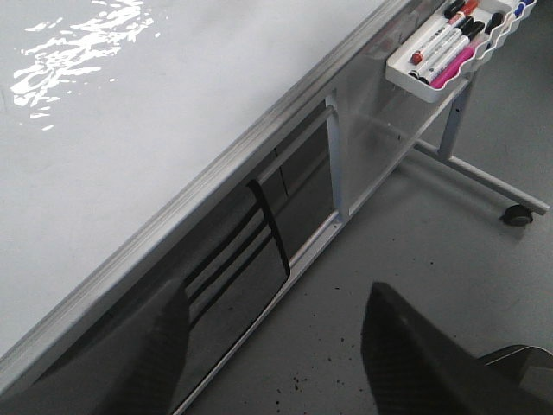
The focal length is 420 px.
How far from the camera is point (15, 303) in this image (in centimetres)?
28.6

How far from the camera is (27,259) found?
286mm

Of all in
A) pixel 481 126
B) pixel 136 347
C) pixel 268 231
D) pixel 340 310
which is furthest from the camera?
pixel 481 126

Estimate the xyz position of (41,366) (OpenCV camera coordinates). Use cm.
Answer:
(-16.9, 12.6, 30.9)

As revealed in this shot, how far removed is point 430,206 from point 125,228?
104.3 cm

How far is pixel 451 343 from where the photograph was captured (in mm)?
84

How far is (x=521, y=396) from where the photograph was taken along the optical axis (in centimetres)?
6.7

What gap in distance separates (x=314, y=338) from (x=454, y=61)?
0.746m

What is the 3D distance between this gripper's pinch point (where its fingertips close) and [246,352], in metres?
1.024

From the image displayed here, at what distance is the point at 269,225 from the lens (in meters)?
0.530

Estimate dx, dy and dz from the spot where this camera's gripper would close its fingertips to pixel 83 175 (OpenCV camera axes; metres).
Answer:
(-0.134, -0.044, 0.182)

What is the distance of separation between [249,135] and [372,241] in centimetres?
88.4

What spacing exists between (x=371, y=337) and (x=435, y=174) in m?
1.237

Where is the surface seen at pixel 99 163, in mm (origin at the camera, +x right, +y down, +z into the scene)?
(-125, -19, 303)

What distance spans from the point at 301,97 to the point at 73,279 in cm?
23.7

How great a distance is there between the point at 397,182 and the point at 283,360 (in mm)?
593

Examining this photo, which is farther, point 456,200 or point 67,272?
point 456,200

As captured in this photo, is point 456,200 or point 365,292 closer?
point 365,292

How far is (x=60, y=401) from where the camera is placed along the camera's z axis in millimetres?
62

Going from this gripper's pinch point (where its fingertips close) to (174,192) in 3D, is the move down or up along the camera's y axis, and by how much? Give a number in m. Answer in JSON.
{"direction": "up", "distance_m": 0.031}

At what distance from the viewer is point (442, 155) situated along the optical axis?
1.185 metres

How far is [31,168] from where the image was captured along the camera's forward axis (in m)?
0.280

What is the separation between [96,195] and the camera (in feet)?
0.999

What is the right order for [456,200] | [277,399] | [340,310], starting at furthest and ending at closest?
[456,200] → [340,310] → [277,399]

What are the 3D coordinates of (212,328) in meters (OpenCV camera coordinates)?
(-0.085, 0.182, 0.562)

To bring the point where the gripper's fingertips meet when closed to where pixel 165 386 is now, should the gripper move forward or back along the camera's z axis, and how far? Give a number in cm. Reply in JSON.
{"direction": "back", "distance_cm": 2.2}

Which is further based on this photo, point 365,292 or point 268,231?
point 365,292
